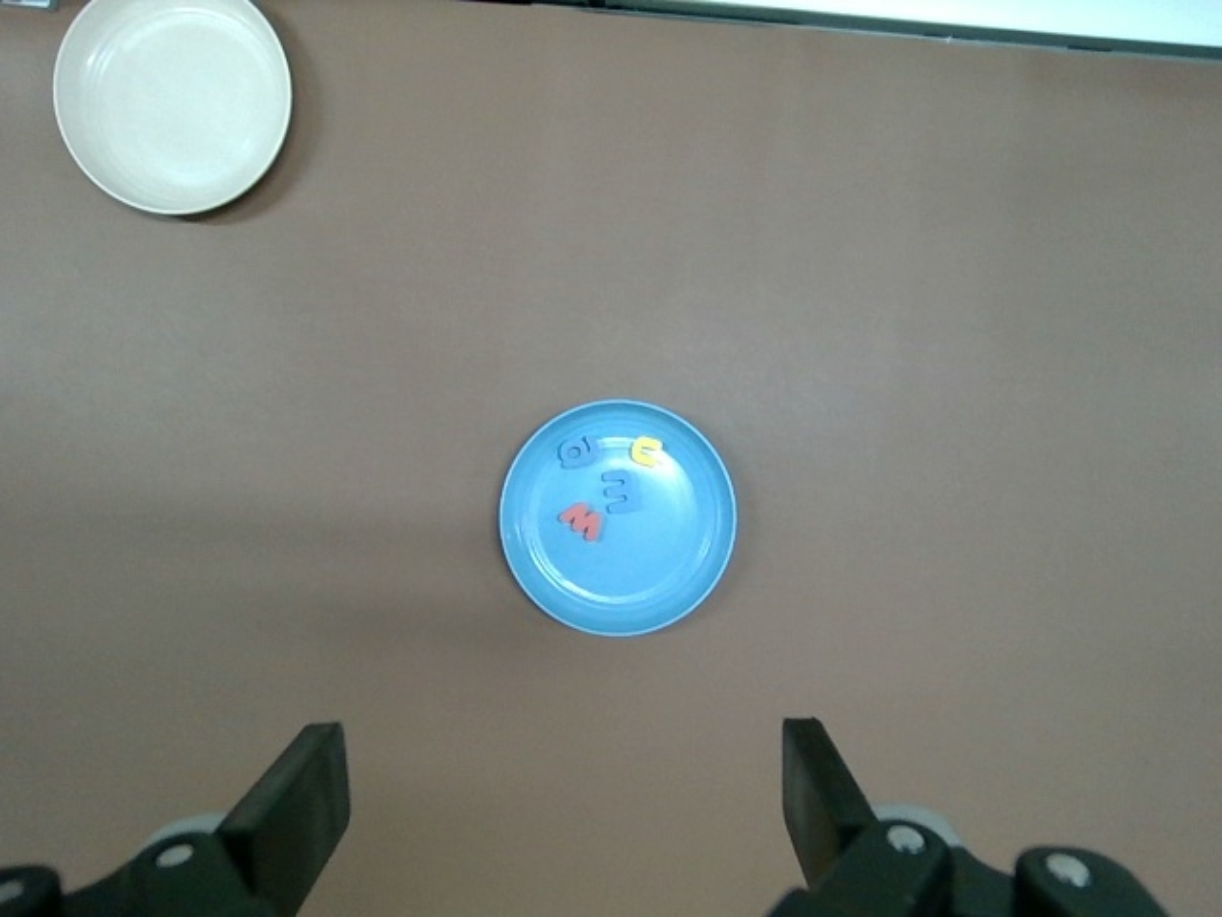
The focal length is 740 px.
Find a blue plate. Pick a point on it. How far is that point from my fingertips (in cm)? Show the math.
Where the fingertips would meet: at (566, 730), depth ≈ 16.4 cm
Blue plate: at (617, 497), depth ≈ 63.3 cm
Forward = object depth - fingertip depth = 63.3 - 16.4 = 46.9 cm
Right of the fingertips ≈ 1.3 cm
Down from the fingertips ≈ -2.9 cm
Straight-line distance = √(forward² + right² + down²) = √(46.9² + 1.3² + (-2.9)²) = 47.0 cm
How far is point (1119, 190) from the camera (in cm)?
62.4
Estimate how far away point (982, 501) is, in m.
0.631
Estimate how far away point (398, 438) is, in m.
0.638
